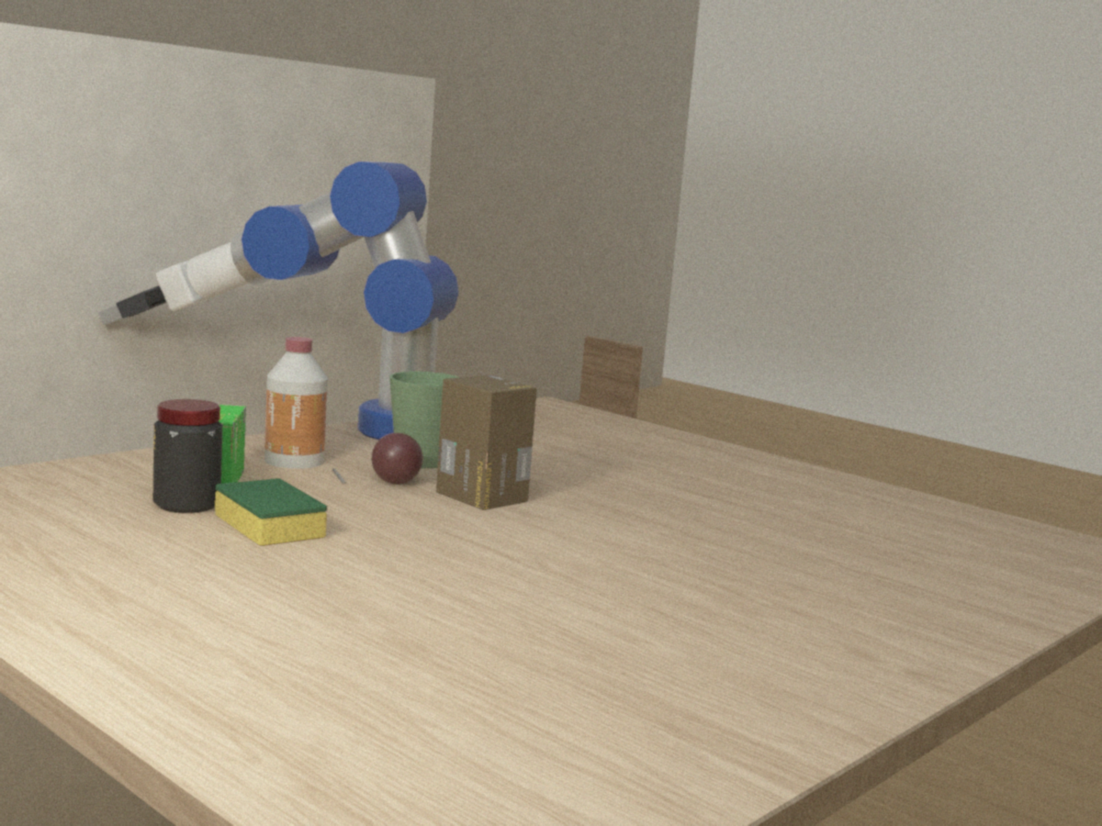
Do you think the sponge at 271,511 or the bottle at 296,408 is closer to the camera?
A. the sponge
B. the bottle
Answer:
A.
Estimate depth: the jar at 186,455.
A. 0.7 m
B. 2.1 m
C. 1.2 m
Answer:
C.
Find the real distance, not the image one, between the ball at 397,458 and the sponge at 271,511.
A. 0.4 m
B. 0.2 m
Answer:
B.
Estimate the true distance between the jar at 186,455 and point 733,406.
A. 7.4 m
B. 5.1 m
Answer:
B.
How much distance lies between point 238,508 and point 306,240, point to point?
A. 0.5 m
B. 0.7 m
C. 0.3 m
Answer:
A.
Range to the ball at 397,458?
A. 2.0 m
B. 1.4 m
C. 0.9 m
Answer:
B.
